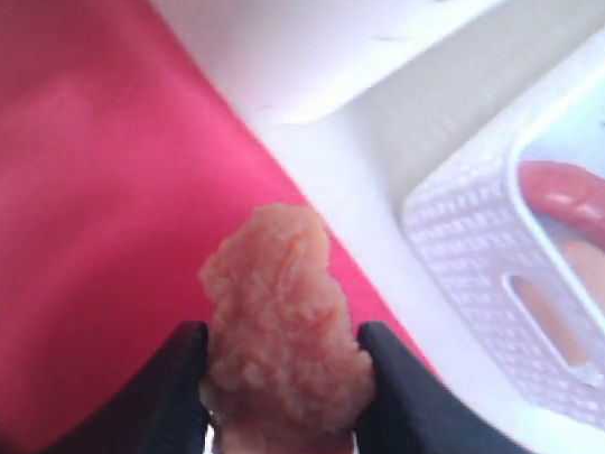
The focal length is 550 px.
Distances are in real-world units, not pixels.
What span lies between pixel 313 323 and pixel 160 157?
5.76 inches

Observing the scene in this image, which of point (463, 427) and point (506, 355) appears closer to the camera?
point (463, 427)

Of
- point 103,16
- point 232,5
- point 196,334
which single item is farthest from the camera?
point 103,16

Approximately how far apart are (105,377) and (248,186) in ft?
0.31

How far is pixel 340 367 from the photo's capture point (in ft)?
0.32

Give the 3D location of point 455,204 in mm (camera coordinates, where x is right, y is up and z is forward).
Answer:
(57, 8, 209)

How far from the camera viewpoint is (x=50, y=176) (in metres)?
0.21

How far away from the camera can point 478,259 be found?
0.22m

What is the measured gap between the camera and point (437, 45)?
28.2 cm

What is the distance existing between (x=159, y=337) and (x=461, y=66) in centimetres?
19.8

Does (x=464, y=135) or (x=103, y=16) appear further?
(x=464, y=135)

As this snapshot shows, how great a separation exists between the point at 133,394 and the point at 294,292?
3.3cm

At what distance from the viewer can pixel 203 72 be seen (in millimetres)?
230

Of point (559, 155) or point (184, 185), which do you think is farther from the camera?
point (559, 155)

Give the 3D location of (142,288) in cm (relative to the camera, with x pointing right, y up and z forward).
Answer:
(-6.3, -2.4, 21.7)

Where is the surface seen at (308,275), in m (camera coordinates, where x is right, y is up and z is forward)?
(0.001, -0.009, 0.105)

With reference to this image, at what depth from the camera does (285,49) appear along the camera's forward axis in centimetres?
17.2

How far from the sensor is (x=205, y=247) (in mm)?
227

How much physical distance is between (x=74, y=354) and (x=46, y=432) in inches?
1.10

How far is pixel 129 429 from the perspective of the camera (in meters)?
0.08

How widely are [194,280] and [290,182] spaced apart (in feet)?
0.20

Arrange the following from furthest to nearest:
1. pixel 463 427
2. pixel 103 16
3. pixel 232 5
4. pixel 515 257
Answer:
1. pixel 103 16
2. pixel 515 257
3. pixel 232 5
4. pixel 463 427

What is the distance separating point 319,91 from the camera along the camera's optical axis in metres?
0.20
